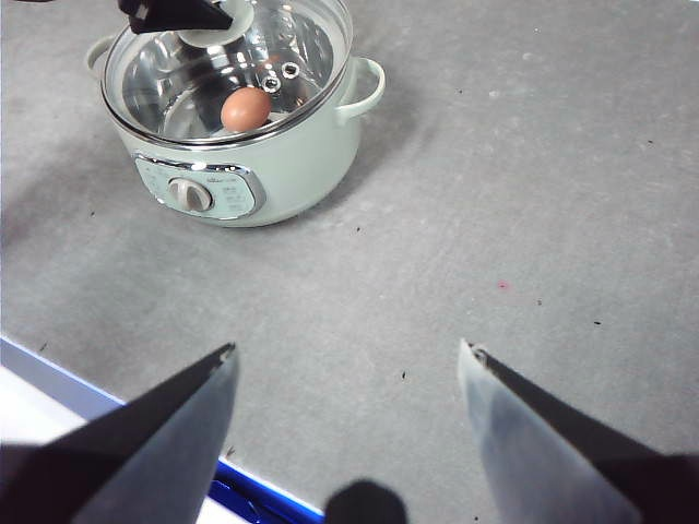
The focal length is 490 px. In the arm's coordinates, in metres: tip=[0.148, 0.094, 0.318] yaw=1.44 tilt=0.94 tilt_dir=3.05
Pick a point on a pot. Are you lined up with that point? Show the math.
Pot: pixel (296, 176)
Spot straight below the gripper: (370, 494)
Offset right in the image ≈ -0.067 m
Offset up in the image ≈ 0.264 m
Image right, in the arm's axes = (cos(yaw), sin(yaw)) = (cos(1.44), sin(1.44)) = (0.130, 0.991)
Image up, in the arm's axes = (-sin(yaw), cos(yaw)) = (-0.991, 0.130)
Move = offset right × image right + offset up × image up = -0.067 × (0.130, 0.991) + 0.264 × (-0.991, 0.130) = (-0.270, -0.032) m
Goal = tip + move = (0.148, 0.094) + (-0.270, -0.032) = (-0.122, 0.062) m
Length of the move = √((-0.270)² + (-0.032)²) = 0.272 m
Lined up (within 0.02 m)? 0.272 ≥ 0.02, so no
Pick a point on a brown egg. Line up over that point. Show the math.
Brown egg: pixel (246, 107)
Spot straight below the gripper: (370, 494)
Offset right in the image ≈ -0.122 m
Offset up in the image ≈ 0.346 m
Image right, in the arm's axes = (cos(yaw), sin(yaw)) = (cos(1.44), sin(1.44)) = (0.130, 0.991)
Image up, in the arm's axes = (-sin(yaw), cos(yaw)) = (-0.991, 0.130)
Move = offset right × image right + offset up × image up = -0.122 × (0.130, 0.991) + 0.346 × (-0.991, 0.130) = (-0.359, -0.076) m
Goal = tip + move = (0.148, 0.094) + (-0.359, -0.076) = (-0.211, 0.018) m
Length of the move = √((-0.359)² + (-0.076)²) = 0.367 m
Already lined up (within 0.02 m)? 0.367 ≥ 0.02, so no
